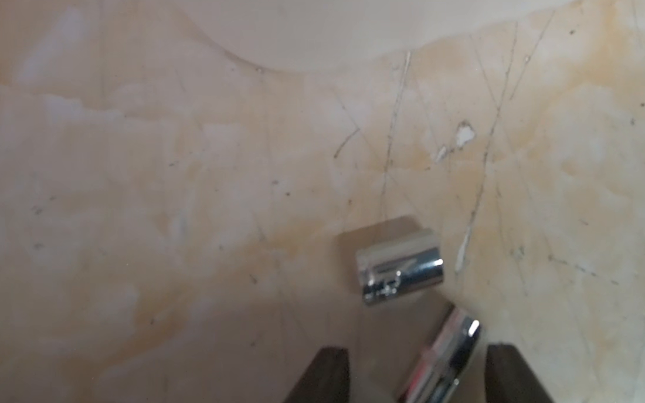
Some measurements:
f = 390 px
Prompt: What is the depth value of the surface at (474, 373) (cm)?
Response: The camera is 10.3 cm from the surface at (474, 373).

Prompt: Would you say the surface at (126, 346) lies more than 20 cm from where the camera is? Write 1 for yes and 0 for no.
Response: 0

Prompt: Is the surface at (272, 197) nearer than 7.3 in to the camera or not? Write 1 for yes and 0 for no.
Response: 1

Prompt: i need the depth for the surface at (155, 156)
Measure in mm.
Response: 122 mm or so.

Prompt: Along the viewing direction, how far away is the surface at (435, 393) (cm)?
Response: About 10.1 cm from the camera.

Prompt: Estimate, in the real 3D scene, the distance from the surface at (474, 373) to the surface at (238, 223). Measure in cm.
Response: 7.2 cm or so.

